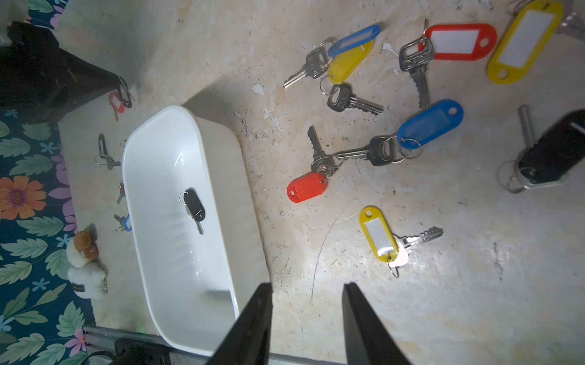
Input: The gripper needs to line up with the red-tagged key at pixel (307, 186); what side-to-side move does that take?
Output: 0.8 cm to the right
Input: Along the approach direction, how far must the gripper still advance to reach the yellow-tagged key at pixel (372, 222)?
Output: 8.9 cm
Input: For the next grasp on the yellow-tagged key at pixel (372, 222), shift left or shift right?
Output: Right
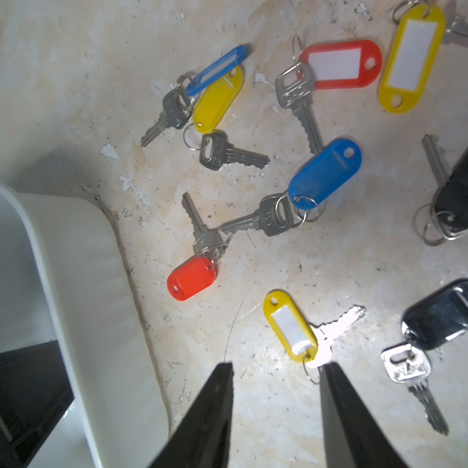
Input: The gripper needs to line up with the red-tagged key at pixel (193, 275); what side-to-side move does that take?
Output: 5.5 cm to the left
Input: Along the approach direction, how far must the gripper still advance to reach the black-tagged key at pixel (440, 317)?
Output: 4.8 cm
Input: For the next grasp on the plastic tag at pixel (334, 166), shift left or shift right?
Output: Right
